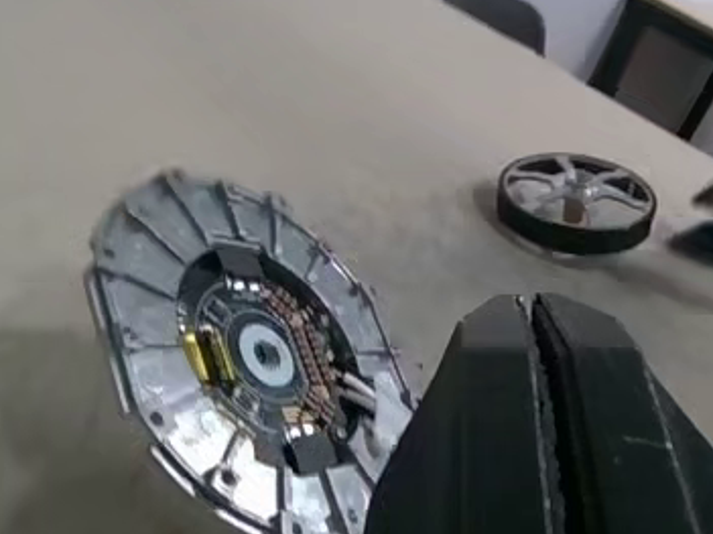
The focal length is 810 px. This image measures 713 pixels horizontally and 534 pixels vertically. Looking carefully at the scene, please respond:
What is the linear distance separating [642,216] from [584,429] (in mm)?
349

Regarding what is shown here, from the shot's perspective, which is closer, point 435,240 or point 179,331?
point 179,331

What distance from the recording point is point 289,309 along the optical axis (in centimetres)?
18.1

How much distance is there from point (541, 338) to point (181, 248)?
9.9 centimetres

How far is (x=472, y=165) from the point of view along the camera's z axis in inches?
18.08

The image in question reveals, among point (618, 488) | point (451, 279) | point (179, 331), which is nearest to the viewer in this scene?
point (618, 488)

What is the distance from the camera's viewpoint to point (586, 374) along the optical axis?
7.4cm

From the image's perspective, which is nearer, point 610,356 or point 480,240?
point 610,356

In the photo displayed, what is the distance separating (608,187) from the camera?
40.9cm

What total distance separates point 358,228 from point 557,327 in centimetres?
26.9

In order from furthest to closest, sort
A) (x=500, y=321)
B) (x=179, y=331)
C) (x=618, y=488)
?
(x=179, y=331) > (x=500, y=321) > (x=618, y=488)

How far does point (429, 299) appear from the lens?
32.2cm

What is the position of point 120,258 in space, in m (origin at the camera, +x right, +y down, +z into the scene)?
(-0.043, -0.002, 0.153)

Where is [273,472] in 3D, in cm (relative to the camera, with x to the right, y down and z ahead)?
(-1.5, 3.8, 15.1)

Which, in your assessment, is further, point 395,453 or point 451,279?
point 451,279

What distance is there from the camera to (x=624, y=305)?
14.61 inches

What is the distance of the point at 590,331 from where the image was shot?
0.269 feet

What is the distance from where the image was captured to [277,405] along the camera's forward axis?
162mm

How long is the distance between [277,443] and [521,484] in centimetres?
9.8

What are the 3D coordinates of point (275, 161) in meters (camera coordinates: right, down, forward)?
(-0.037, -0.049, 0.377)

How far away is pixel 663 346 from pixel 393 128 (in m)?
0.201

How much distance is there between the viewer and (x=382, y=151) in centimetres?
43.1

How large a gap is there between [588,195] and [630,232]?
0.099 ft
